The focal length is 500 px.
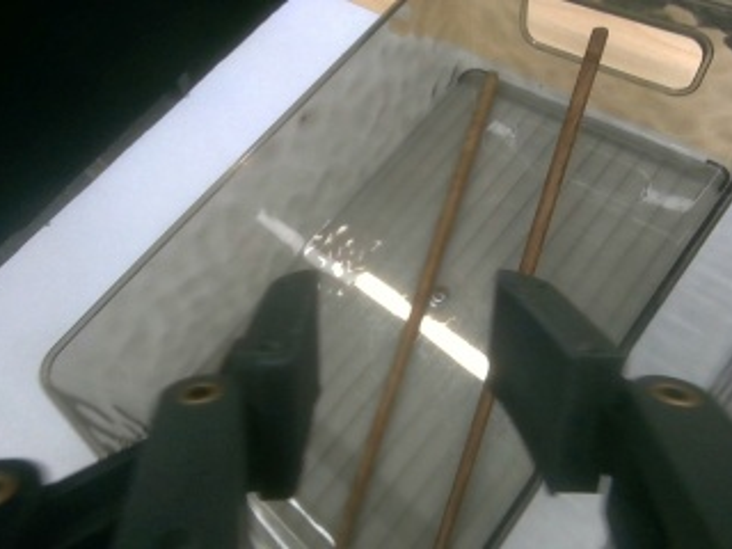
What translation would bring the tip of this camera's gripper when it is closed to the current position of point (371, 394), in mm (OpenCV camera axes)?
(-5, 47, 110)

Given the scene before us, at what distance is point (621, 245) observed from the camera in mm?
227

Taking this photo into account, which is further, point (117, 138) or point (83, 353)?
point (117, 138)

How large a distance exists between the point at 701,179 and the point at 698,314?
68 millimetres

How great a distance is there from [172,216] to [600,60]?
0.800 ft

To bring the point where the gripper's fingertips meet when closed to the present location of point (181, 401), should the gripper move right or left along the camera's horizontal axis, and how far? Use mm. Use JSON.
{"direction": "left", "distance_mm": 33}

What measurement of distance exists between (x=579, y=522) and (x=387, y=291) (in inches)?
4.86

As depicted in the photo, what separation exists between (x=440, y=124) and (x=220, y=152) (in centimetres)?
13.7

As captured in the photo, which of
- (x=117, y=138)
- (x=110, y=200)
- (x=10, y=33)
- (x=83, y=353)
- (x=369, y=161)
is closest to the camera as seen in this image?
(x=83, y=353)

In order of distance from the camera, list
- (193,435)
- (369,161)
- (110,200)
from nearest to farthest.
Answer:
1. (193,435)
2. (369,161)
3. (110,200)

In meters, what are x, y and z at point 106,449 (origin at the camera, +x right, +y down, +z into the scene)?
(-0.085, 0.057, 0.161)

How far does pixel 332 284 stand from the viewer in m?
0.250

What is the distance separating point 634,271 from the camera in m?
0.220

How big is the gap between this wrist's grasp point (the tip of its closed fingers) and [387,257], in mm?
139

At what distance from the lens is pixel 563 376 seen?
0.235 feet

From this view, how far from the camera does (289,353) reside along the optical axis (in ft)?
0.240

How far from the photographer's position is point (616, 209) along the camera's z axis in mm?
235

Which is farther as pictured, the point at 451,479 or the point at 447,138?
the point at 447,138

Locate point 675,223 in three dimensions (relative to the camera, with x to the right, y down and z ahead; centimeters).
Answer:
(14.1, -2.3, 22.6)

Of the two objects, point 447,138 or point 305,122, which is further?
point 447,138

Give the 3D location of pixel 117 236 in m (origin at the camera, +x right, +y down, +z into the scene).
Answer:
(-0.150, -0.023, 0.297)

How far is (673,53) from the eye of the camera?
0.209 meters

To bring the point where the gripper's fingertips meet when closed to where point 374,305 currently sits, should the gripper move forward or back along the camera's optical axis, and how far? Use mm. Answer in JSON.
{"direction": "forward", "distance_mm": 128}

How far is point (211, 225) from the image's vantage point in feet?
0.671

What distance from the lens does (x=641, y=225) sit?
0.752 ft

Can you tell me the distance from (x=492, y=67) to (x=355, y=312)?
163 millimetres

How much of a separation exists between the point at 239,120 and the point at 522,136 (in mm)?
176
